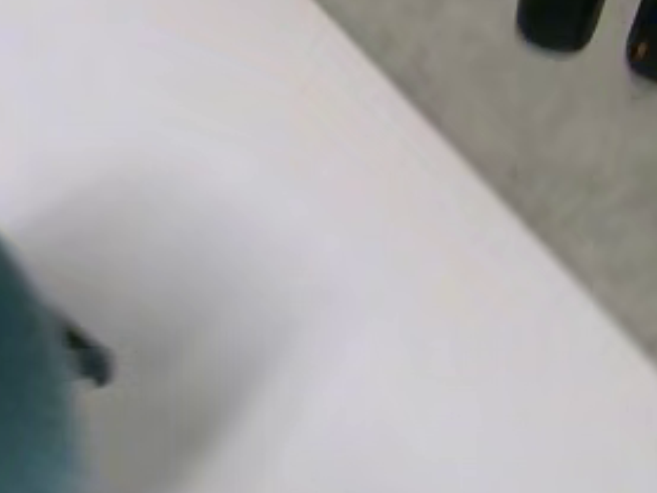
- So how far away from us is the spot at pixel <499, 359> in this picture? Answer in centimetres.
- 47.1 centimetres
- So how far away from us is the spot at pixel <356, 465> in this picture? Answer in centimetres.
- 33.9 centimetres
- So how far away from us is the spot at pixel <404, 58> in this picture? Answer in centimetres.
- 60.6 centimetres
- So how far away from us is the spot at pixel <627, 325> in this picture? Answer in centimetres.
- 62.5 centimetres
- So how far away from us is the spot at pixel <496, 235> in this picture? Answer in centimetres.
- 57.6 centimetres
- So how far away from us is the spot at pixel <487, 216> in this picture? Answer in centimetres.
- 58.7 centimetres
